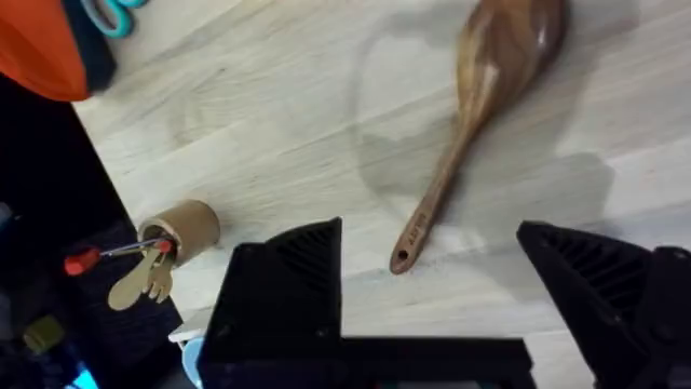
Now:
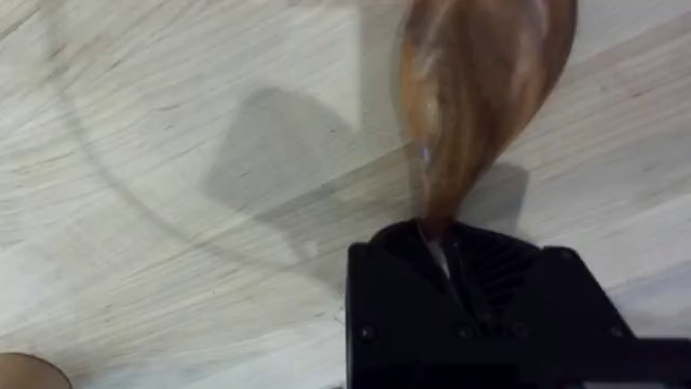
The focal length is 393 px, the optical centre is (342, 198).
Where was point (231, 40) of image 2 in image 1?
[356, 20]
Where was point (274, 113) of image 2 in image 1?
[371, 63]
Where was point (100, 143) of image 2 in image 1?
[280, 71]
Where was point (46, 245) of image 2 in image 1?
[236, 130]
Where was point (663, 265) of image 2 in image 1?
[631, 210]
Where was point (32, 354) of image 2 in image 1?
[207, 204]
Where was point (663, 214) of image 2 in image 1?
[626, 164]
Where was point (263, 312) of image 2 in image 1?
[341, 198]
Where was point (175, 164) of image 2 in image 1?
[313, 88]
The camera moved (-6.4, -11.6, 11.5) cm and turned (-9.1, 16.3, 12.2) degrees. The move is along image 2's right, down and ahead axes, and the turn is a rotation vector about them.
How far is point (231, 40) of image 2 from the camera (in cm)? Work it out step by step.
Match in image 1: (356, 20)
Lens distortion: small
Corrected for the turn = (356, 20) rotated by (9.1, -16.3, -12.2) degrees = (187, -59)
Shift in y = -59 − 40 = -99 px
Pixels from centre = -59 − 198 = -257 px
Depth = (focal length × move down − pixels from centre × move ahead) / shift = (393 × (-11.6) − (-257) × 11.5) / (-99) = (-4558.8 − (-2955.5)) / (-99) = -1603.3 / (-99) = 16.2 cm
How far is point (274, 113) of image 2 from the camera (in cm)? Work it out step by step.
Match in image 1: (371, 63)
Lens distortion: small
Corrected for the turn = (371, 63) rotated by (9.1, -16.3, -12.2) degrees = (216, -8)
Shift in y = -8 − 113 = -121 px
Pixels from centre = -8 − 198 = -206 px
Depth = (focal length × move down − pixels from centre × move ahead) / shift = (393 × (-11.6) − (-206) × 11.5) / (-121) = (-4558.8 − (-2369)) / (-121) = -2189.8 / (-121) = 18.1 cm
